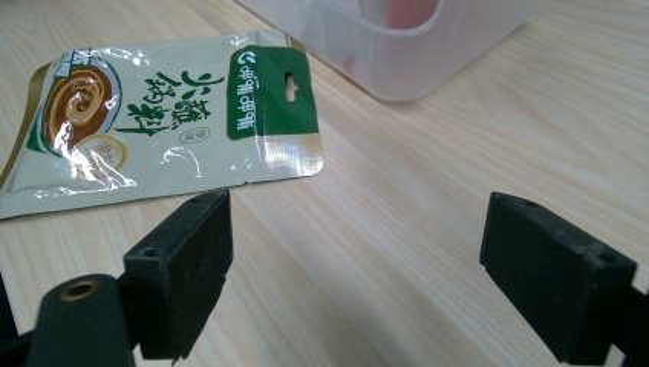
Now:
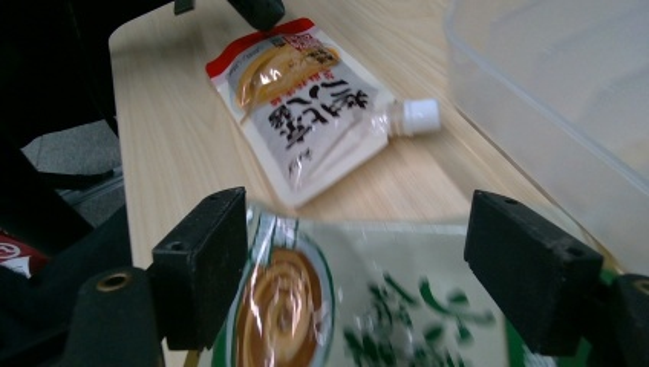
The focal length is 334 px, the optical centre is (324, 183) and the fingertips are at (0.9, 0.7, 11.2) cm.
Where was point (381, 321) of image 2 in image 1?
[155, 97]
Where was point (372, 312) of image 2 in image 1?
[148, 93]
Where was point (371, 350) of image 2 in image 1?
[147, 112]
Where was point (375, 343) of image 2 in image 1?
[151, 108]
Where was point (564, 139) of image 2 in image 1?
out of view
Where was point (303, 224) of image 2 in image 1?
[95, 49]
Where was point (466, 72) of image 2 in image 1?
out of view
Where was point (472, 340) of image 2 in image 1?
[210, 90]
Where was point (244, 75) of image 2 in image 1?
out of view
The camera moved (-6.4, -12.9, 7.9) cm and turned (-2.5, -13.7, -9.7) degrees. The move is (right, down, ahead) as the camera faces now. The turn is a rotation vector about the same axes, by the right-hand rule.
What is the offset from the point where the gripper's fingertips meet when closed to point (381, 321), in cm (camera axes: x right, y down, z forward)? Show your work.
Match in image 1: (155, 97)
Lens distortion: small
With the camera's turn undone = (155, 97) rotated by (2.5, 13.7, 9.7) degrees = (261, 70)
Shift in y = 70 - 321 = -251 px
Pixels from centre = 70 - 183 = -113 px
Depth = (focal length · move down - pixels from centre · move ahead) / shift = (334 · (-12.9) - (-113) · 7.9) / (-251) = (-4308.6 - (-892.7)) / (-251) = -3415.9 / (-251) = 13.6 cm
Right of the camera = (x - centre x) · depth / focal length = (381 - 324) · 13.6 / 334 = 2.3 cm
Down from the camera = (y - centre y) · depth / focal length = (321 - 183) · 13.6 / 334 = 5.6 cm
From the fingertips = (right, down, depth) - fingertips = (2.3, 5.6, 13.6) - (0.9, 0.7, 11.2) = (1.4, 4.9, 2.4) cm
Between the fingers? no
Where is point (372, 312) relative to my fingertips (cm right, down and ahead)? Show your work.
Match in image 1: (148, 93)
Lens distortion: small
With the camera's turn undone = (148, 93) rotated by (2.5, 13.7, 9.7) degrees = (255, 65)
Shift in y = 65 - 312 = -247 px
Pixels from centre = 65 - 183 = -118 px
Depth = (focal length · move down - pixels from centre · move ahead) / shift = (334 · (-12.9) - (-118) · 7.9) / (-247) = (-4308.6 - (-932.2)) / (-247) = -3376.4 / (-247) = 13.7 cm
Right of the camera = (x - centre x) · depth / focal length = (372 - 324) · 13.7 / 334 = 2.0 cm
Down from the camera = (y - centre y) · depth / focal length = (312 - 183) · 13.7 / 334 = 5.3 cm
From the fingertips = (right, down, depth) - fingertips = (2.0, 5.3, 13.7) - (0.9, 0.7, 11.2) = (1.1, 4.6, 2.5) cm
Between the fingers? no
